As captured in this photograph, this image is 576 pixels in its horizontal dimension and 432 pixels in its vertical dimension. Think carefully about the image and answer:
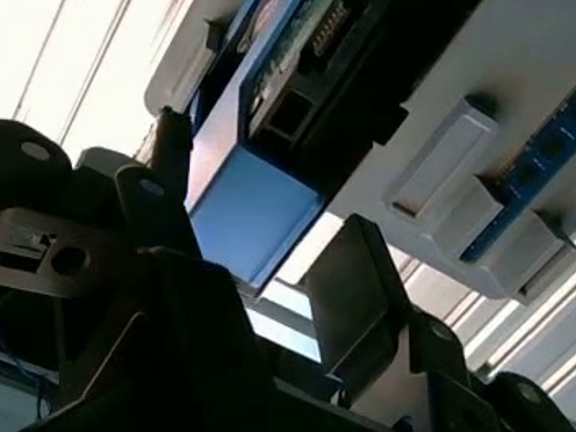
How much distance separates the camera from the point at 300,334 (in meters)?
0.349

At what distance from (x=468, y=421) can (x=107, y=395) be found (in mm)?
50

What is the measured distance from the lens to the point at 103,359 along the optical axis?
92mm

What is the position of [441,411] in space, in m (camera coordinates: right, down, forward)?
(0.021, 0.027, 0.090)

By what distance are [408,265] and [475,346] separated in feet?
0.223

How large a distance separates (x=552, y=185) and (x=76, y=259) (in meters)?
0.258

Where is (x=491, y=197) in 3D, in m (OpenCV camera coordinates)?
(0.087, -0.008, 0.290)

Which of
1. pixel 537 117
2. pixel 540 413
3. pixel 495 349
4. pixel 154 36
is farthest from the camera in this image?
pixel 495 349

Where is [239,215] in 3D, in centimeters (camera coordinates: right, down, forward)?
(-1.0, 0.0, 13.5)

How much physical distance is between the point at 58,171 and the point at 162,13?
0.589 feet

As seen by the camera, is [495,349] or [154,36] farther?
[495,349]

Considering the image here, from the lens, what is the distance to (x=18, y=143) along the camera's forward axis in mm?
103

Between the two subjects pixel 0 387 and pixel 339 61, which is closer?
pixel 339 61

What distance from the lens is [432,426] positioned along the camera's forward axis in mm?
88

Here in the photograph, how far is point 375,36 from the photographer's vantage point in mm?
122

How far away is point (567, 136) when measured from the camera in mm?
278

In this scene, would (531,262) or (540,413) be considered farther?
(531,262)

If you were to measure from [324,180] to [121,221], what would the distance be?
47 mm

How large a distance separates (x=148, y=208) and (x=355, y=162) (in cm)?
4.6

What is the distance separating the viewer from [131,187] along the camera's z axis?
0.109 meters

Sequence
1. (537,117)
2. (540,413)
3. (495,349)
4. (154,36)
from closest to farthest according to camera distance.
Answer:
(540,413), (154,36), (537,117), (495,349)

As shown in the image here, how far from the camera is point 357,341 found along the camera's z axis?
0.412ft

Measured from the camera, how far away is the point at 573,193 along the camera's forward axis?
0.313 m
